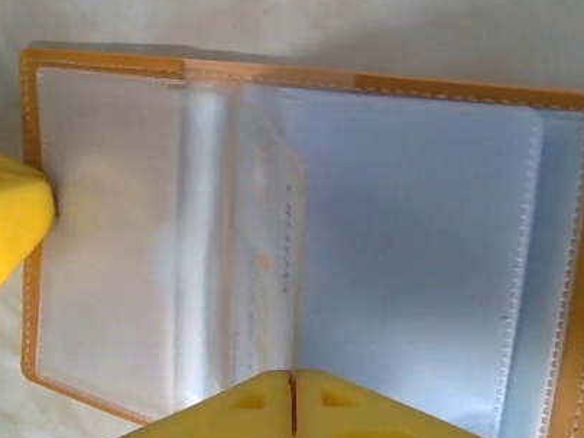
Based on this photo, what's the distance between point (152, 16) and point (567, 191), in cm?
10.5 cm
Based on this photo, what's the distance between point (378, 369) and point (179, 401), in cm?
6.2 cm
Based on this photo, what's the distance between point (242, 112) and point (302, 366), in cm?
6.3 cm
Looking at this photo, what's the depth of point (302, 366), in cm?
13.9 cm
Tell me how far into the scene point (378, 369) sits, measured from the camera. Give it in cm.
13.1 cm
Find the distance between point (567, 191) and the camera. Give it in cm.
11.0 cm
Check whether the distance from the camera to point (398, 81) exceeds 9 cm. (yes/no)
yes
